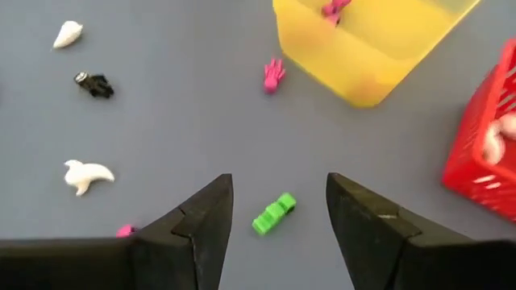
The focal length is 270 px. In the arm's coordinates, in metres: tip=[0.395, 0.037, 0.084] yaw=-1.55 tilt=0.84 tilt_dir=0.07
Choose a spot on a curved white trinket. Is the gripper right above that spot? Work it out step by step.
Curved white trinket: pixel (83, 173)
Spot straight below the gripper: (279, 228)
Error right in the picture ~ -0.145 m
Error up in the picture ~ 0.038 m
Picture right, in the arm's axes = (cos(yaw), sin(yaw)) = (cos(-1.55), sin(-1.55)) = (0.021, -1.000)
Picture up, in the arm's axes = (-sin(yaw), cos(yaw)) = (1.000, 0.021)
Move = error right * picture right + error up * picture up = -0.145 * (0.021, -1.000) + 0.038 * (1.000, 0.021) = (0.035, 0.146) m
New position = tip + move = (0.395, 0.037) + (0.035, 0.146) = (0.430, 0.183) m
Distance to move = sqrt(0.035**2 + 0.146**2) = 0.150 m
Lined up (within 0.02 m)? 0.150 >= 0.02, so no
